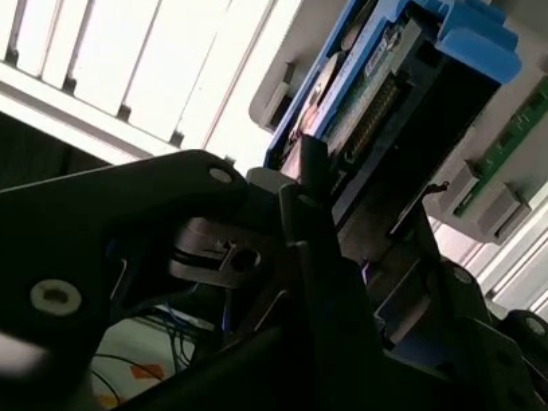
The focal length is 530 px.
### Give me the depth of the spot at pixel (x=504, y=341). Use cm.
Looks like 9.4 cm.

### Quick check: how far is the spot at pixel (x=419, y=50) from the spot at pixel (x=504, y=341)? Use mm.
Looks like 69 mm.

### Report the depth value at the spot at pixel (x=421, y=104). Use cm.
The camera is 12.3 cm from the spot at pixel (x=421, y=104).

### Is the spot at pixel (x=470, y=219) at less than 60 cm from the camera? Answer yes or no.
Yes

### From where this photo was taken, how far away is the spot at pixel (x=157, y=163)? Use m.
About 0.107 m from the camera.

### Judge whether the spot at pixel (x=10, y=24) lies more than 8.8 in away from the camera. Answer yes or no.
Yes

